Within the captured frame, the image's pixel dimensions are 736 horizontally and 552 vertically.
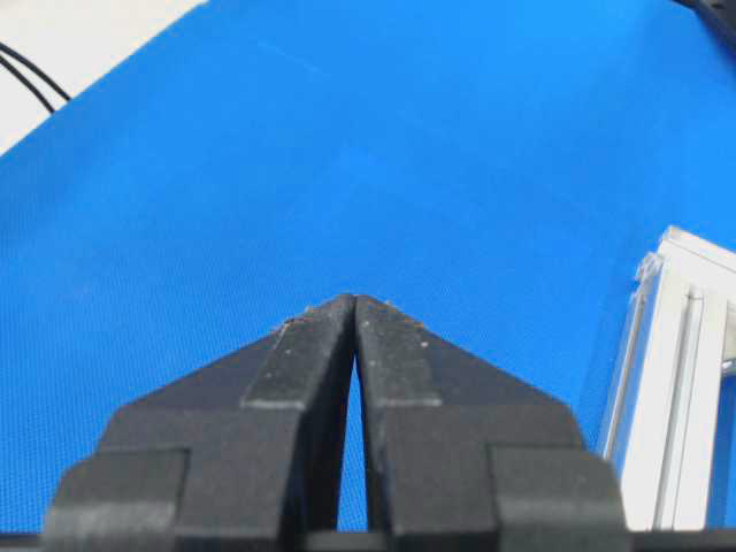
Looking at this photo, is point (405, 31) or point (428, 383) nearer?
point (428, 383)

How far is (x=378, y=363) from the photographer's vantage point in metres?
0.10

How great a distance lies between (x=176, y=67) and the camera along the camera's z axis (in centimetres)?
34.1

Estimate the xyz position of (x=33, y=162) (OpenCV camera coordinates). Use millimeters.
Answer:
(-129, -48, 292)

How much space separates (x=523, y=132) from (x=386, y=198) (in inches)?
3.38

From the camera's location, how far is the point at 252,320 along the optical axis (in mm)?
270

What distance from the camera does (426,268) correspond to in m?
0.30

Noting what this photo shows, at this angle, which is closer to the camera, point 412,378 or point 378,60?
point 412,378

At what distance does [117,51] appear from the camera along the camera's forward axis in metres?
0.36

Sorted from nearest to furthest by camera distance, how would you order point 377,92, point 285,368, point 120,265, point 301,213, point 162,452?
point 162,452, point 285,368, point 120,265, point 301,213, point 377,92

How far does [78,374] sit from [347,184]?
0.14 metres

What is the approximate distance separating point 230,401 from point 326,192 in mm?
238

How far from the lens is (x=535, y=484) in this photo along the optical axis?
6.8cm

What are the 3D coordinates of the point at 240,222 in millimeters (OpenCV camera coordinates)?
(-49, -25, 297)

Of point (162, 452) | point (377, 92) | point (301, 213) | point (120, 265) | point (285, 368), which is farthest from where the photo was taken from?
point (377, 92)

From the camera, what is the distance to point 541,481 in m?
0.07

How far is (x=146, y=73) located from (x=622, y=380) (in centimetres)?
23.9

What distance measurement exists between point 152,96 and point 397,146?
11.0 cm

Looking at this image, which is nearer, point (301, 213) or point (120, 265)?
point (120, 265)

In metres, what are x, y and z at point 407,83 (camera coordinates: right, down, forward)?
(0.022, -0.099, 0.364)

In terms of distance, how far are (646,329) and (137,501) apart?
237mm

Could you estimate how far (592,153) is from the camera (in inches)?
14.15

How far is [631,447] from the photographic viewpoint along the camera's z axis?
0.757 ft
